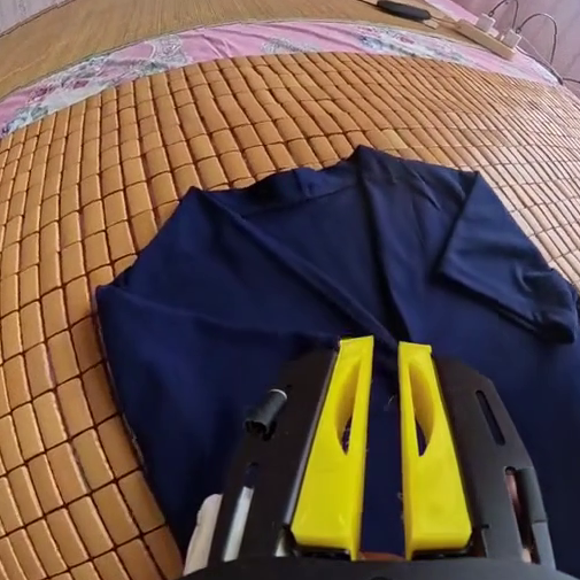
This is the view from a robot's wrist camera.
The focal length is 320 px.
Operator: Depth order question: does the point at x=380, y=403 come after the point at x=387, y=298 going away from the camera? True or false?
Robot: False
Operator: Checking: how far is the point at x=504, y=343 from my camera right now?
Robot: I'd say 253 millimetres.
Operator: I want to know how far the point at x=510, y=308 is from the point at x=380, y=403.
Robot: Just about 172 millimetres.
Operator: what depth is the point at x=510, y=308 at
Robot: The depth is 270 millimetres.
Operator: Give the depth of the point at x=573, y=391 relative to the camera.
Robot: Around 228 millimetres.
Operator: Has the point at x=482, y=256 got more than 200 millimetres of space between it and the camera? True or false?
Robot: True
